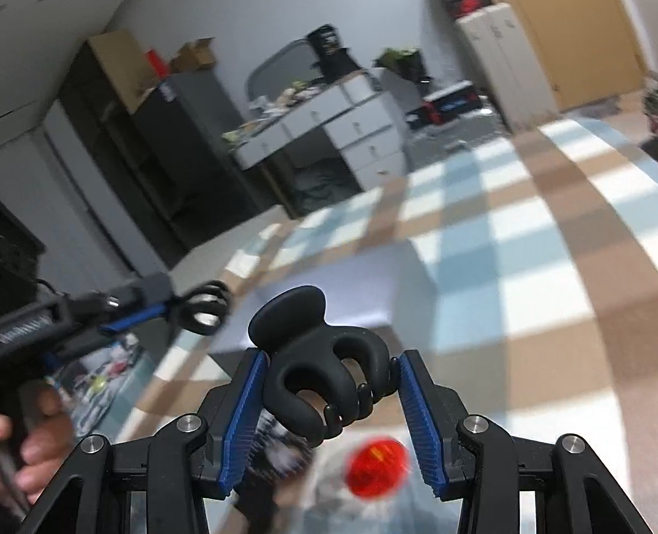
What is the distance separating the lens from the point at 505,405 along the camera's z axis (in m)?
0.17

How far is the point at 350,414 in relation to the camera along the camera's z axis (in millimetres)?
99

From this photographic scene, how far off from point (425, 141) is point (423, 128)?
0.308 ft

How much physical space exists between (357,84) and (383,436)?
1.74 m

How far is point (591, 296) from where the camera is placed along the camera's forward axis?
0.18m

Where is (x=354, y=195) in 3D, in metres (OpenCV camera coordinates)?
(0.152, -0.434, 2.030)

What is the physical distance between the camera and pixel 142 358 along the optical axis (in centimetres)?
87.7

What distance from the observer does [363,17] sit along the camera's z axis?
1.66 meters

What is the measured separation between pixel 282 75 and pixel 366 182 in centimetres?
94.2

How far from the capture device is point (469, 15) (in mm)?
1138

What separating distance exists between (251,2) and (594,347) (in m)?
2.53

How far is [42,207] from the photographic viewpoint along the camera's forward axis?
2.46 meters

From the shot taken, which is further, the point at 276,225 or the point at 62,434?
the point at 276,225

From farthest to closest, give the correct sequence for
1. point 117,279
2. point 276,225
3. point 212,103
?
1. point 117,279
2. point 212,103
3. point 276,225

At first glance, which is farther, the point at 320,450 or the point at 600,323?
the point at 320,450

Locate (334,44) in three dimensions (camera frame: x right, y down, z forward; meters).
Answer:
(0.026, -1.147, 1.493)

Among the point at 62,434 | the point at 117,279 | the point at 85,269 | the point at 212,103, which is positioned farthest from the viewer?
the point at 117,279

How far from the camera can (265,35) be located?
6.176 ft

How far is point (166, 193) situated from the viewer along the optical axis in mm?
2425

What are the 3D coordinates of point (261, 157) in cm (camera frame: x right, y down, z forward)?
(-40.6, -65.5, 194.5)

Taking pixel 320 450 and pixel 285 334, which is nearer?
pixel 285 334

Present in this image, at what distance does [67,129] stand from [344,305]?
135.52 inches

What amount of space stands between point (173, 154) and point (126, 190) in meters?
0.81
